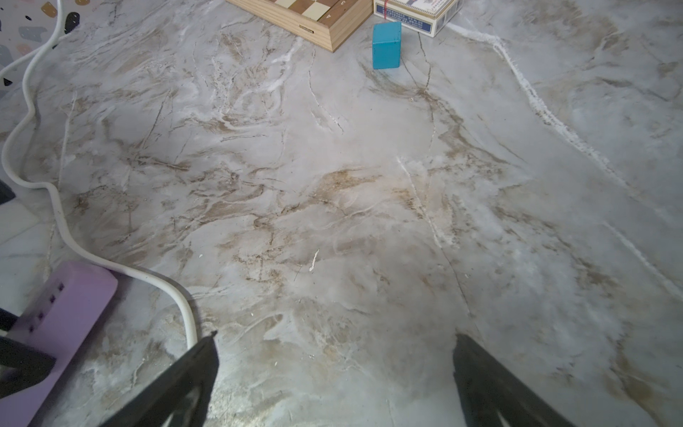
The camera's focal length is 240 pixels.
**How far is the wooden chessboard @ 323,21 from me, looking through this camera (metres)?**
0.273 m.

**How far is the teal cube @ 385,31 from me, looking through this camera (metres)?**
0.250 m.

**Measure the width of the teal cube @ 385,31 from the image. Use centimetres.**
2.8 cm.

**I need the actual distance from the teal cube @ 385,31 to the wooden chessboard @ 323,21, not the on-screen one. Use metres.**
0.075 m.

